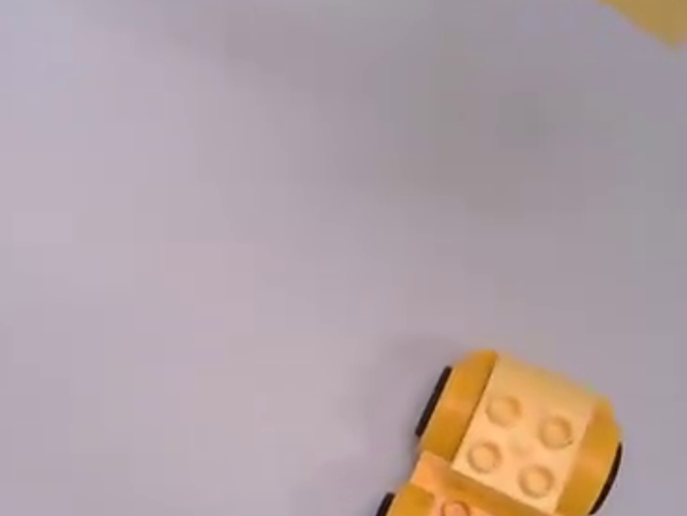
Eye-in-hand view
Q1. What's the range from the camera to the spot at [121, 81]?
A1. About 33.5cm.

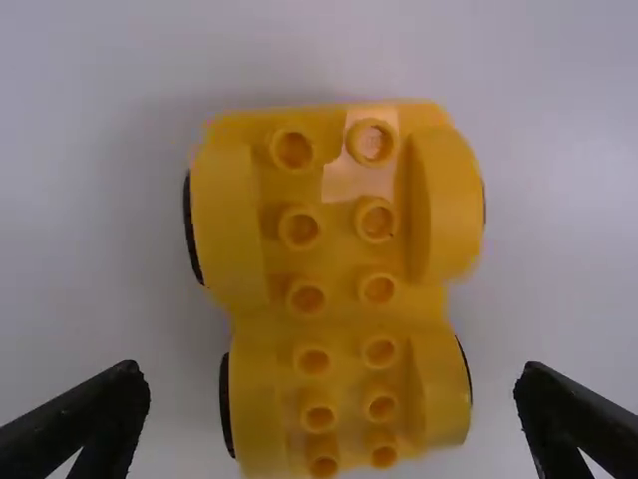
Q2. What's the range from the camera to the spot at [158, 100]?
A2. About 9.0cm.

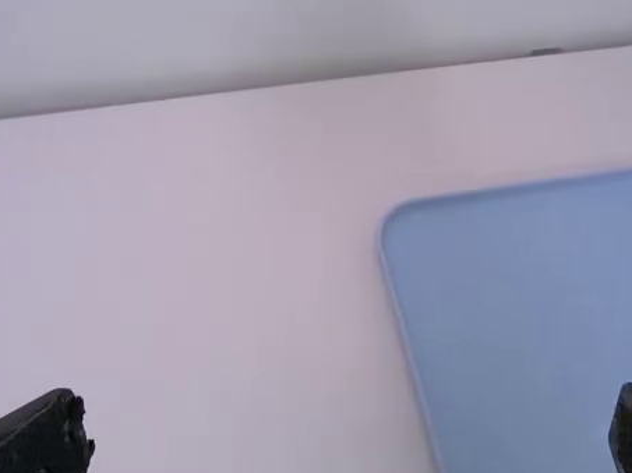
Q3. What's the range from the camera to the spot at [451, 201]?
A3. About 40.8cm.

